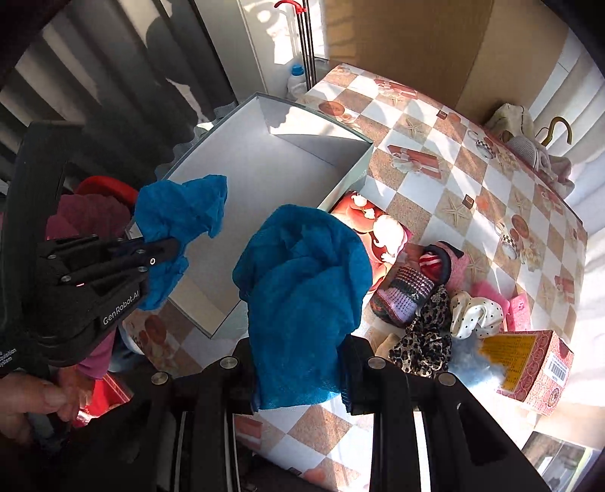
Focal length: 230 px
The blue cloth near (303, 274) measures 5.4cm across.
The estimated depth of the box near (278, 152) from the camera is 36.5cm.
